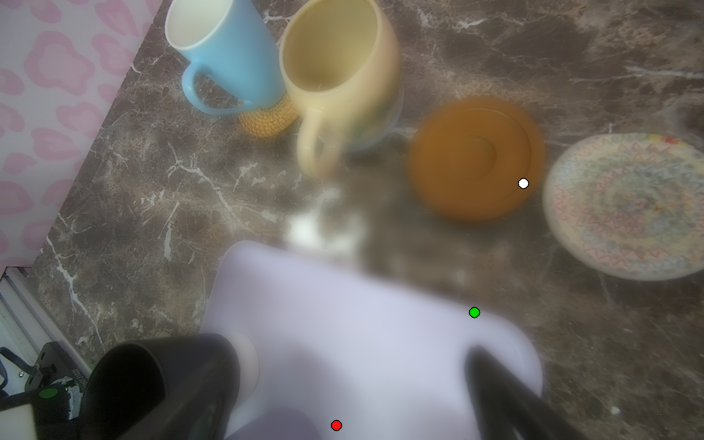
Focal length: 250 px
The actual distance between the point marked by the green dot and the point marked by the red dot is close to 151 millimeters.
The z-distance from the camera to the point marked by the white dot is 201 millimeters.
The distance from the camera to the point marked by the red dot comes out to 218 millimeters.
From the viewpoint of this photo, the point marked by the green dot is 195 millimeters away.
